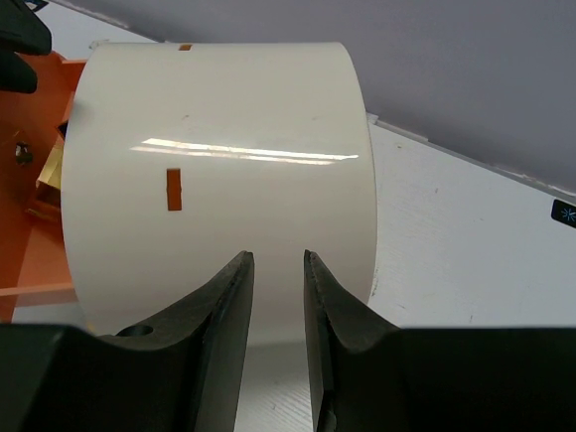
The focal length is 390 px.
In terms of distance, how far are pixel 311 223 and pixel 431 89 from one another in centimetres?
37.8

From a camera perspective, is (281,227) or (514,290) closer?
(281,227)

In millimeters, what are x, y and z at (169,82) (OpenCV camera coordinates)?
(-69, -77, 226)

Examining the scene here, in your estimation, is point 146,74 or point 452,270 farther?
point 452,270

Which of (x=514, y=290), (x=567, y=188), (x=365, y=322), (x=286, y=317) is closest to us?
(x=365, y=322)

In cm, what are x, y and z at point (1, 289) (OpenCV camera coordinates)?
(-15.3, 3.9, 20.8)

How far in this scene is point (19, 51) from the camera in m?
0.176

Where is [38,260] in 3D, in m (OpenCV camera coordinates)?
(-0.152, 0.027, 0.237)

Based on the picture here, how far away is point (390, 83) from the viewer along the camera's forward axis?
52.4cm

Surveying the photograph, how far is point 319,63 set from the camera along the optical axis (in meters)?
0.244

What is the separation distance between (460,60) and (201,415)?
49.2 cm

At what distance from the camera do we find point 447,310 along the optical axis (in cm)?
41.3

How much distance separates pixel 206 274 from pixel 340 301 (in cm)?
13.0

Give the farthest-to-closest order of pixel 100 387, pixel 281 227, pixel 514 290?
pixel 514 290 > pixel 281 227 > pixel 100 387

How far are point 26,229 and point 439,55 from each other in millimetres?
455

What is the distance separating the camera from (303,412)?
1.188 feet

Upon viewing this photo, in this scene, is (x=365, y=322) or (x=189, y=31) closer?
(x=365, y=322)

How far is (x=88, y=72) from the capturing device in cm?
22.7

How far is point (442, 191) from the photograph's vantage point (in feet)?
1.618

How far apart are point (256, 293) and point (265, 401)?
195 millimetres

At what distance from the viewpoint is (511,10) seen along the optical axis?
389 mm

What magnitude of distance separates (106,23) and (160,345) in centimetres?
74.6

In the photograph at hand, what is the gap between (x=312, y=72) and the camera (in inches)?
9.29
